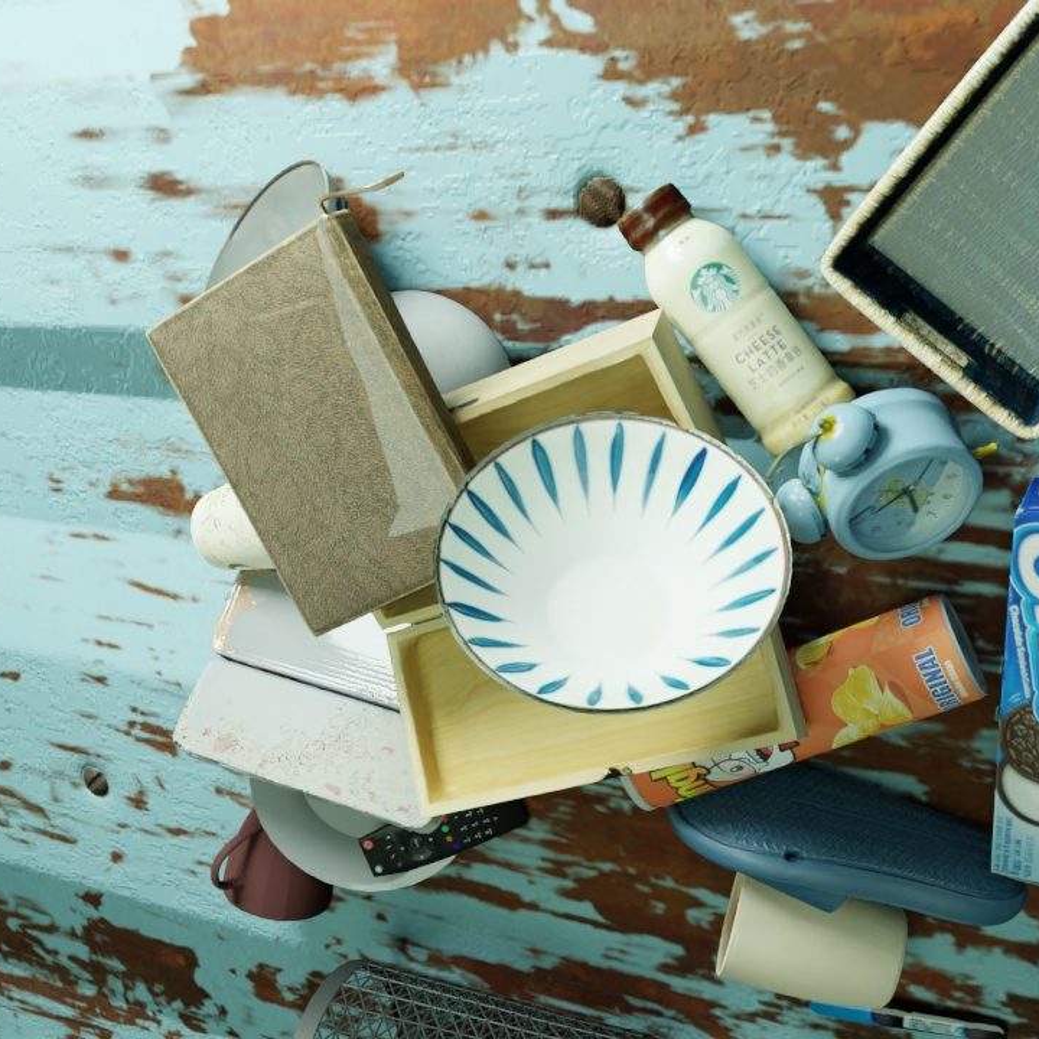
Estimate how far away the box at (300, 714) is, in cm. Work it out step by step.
Edges: (176, 727), (434, 823)
Real span across the line of sight ≈ 19.4 cm
Apparent span = √((434 − 176)² + (823 − 727)²) = 275 px
Focal length ≈ 1320 px
Distance from the camera = focal length × real span / apparent span = 1320 × 19.4 / 275 = 93.1 cm
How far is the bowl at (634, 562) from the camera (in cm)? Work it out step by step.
Edges: (435, 562), (790, 562)
Real span across the line of sight ≈ 18.4 cm
Apparent span = 790 − 435 = 355 px
Distance from the camera = focal length × real span / apparent span = 1320 × 18.4 / 355 = 68.4 cm
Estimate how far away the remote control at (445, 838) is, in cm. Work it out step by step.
Edges: (362, 852), (529, 821)
Real span across the line of sight ≈ 12.4 cm
Apparent span = √((529 − 362)² + (852 − 821)²) = 170 px
Distance from the camera = focal length × real span / apparent span = 1320 × 12.4 / 170 = 96.3 cm
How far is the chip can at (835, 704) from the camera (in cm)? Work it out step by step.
Edges: (620, 782), (977, 660)
Real span across the line of sight ≈ 22.3 cm
Apparent span = √((977 − 620)² + (782 − 660)²) = 377 px
Distance from the camera = focal length × real span / apparent span = 1320 × 22.3 / 377 = 78.1 cm
